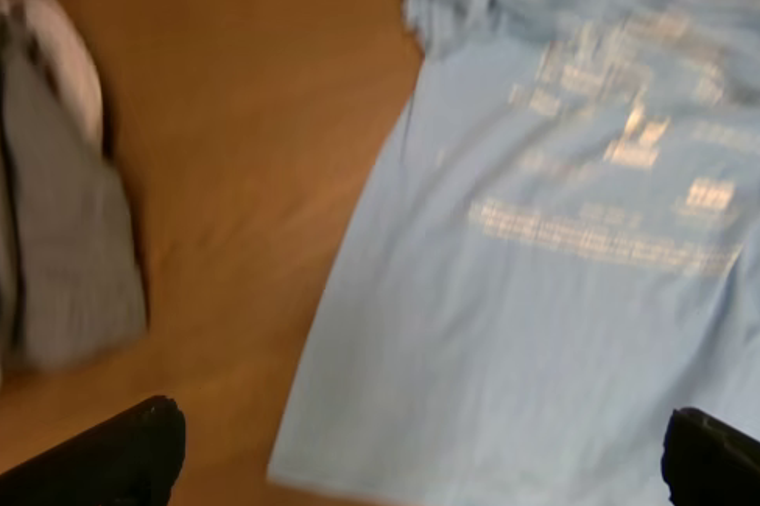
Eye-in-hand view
How far do the arm's fingertips sit from the light blue T-shirt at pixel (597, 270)? Measure in meters. Round it. Use a full sentence.
Answer:
The straight-line distance between the gripper tips and the light blue T-shirt is 0.40 m.
